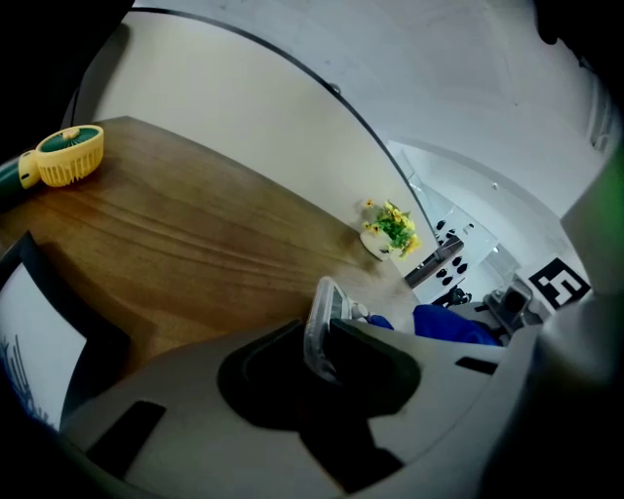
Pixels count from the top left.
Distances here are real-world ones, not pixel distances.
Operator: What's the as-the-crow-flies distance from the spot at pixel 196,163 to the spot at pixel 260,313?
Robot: 260mm
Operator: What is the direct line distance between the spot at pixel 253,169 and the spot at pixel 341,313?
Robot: 358mm
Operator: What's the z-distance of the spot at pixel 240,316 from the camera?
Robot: 98mm
